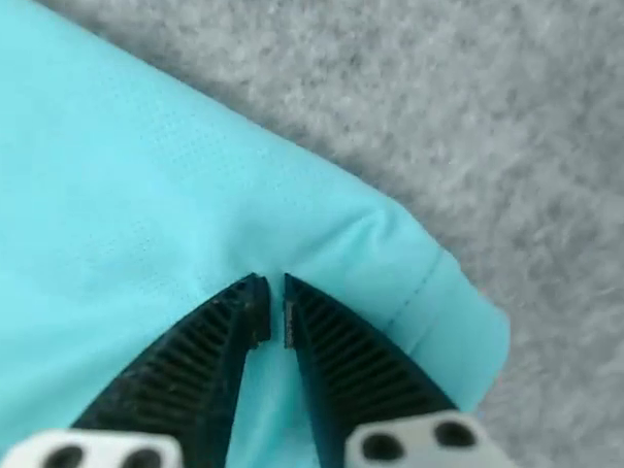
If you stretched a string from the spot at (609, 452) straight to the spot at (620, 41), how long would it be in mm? 123 mm.
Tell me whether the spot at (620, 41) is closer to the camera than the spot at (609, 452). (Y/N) Y.
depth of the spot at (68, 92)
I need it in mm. 102 mm.
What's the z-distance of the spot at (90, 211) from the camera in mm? 111 mm.
